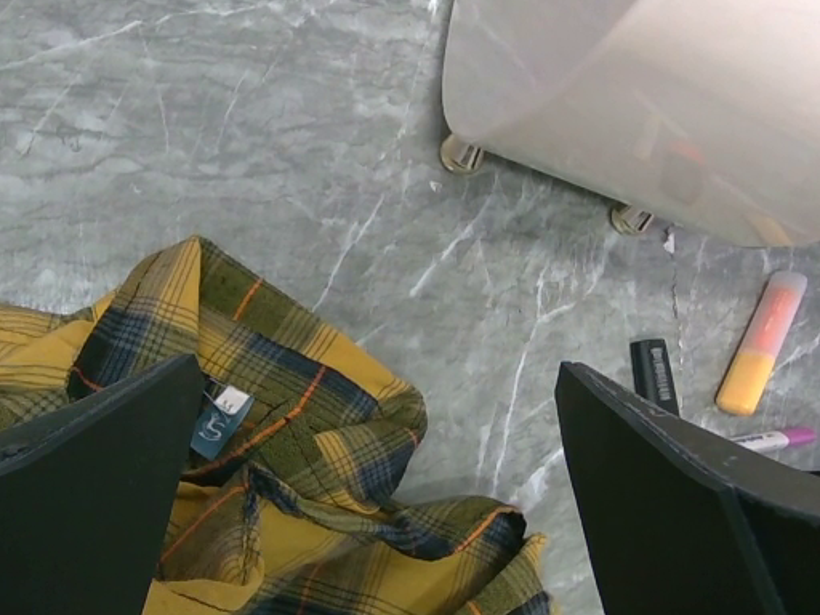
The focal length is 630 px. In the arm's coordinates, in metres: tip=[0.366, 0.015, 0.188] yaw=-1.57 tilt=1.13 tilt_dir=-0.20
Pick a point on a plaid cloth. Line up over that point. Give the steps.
Plaid cloth: at (298, 574)
Where the gripper would land: (267, 398)
Gap right in the image ≈ 0.018 m
Gap up in the image ≈ -0.076 m
Image right, in the arm's axes = (cos(yaw), sin(yaw)) = (cos(-1.57), sin(-1.57)) = (0.001, -1.000)
Image up, in the arm's axes = (-sin(yaw), cos(yaw)) = (1.000, 0.001)
Move = gap right × image right + gap up × image up = 0.018 × (0.001, -1.000) + (-0.076) × (1.000, 0.001) = (-0.076, -0.018) m
Goal = tip + move = (0.366, 0.015) + (-0.076, -0.018) = (0.290, -0.003) m
Distance to move = √((-0.076)² + (-0.018)²) = 0.078 m
Already lined up (within 0.02 m)? 0.078 ≥ 0.02, so no
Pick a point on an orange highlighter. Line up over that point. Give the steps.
Orange highlighter: at (750, 370)
Where the gripper would land: (267, 398)
Gap right in the image ≈ 0.319 m
Gap up in the image ≈ 0.028 m
Image right, in the arm's axes = (cos(yaw), sin(yaw)) = (cos(-1.57), sin(-1.57)) = (0.001, -1.000)
Image up, in the arm's axes = (-sin(yaw), cos(yaw)) = (1.000, 0.001)
Move = gap right × image right + gap up × image up = 0.319 × (0.001, -1.000) + 0.028 × (1.000, 0.001) = (0.028, -0.319) m
Goal = tip + move = (0.366, 0.015) + (0.028, -0.319) = (0.394, -0.304) m
Distance to move = √(0.028² + (-0.319)²) = 0.320 m
Already lined up (within 0.02 m)? 0.320 ≥ 0.02, so no
